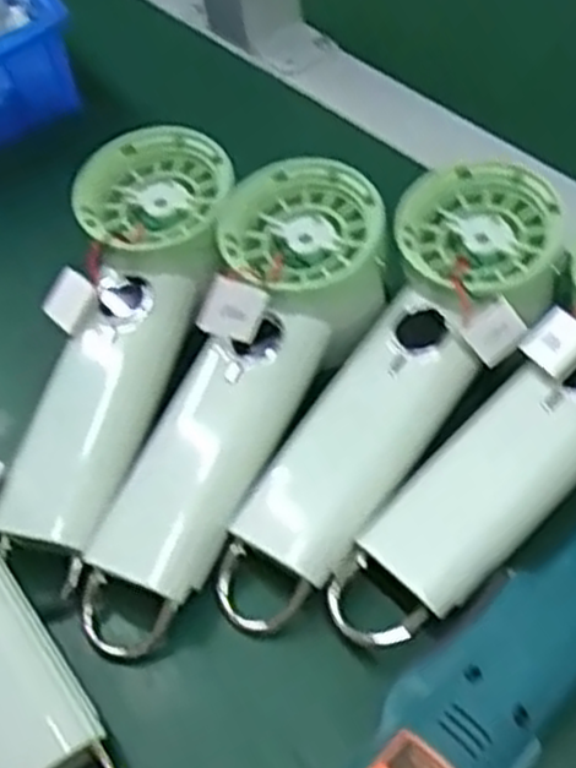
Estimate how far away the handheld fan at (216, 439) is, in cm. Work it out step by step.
Edges: (337, 160), (133, 662)
Actual size ≈ 19.7 cm
Apparent size = sqrt((337 - 133)^2 + (662 - 160)^2) = 542 px
Focal length ≈ 960 px
Distance = focal length * actual size / apparent size = 960 * 19.7 / 542 = 34.9 cm
